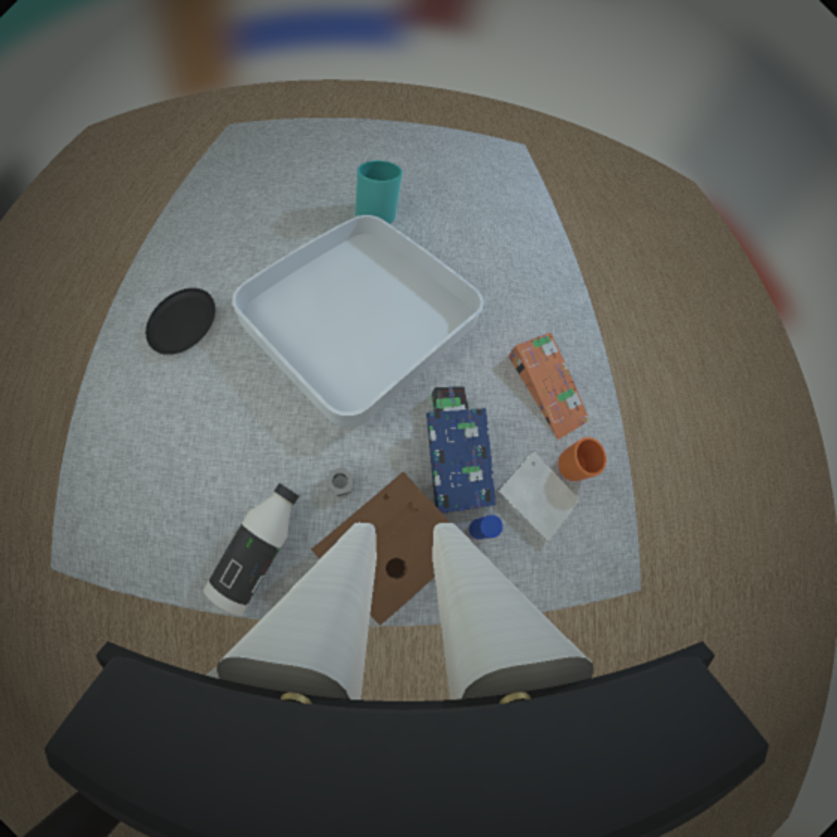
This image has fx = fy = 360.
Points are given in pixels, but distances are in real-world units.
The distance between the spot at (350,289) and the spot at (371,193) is 189 mm.
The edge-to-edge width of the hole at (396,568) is 24 mm.
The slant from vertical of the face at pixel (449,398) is 90 deg.
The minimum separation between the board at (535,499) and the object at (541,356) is 52 mm.
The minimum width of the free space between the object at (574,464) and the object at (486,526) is 138 mm.
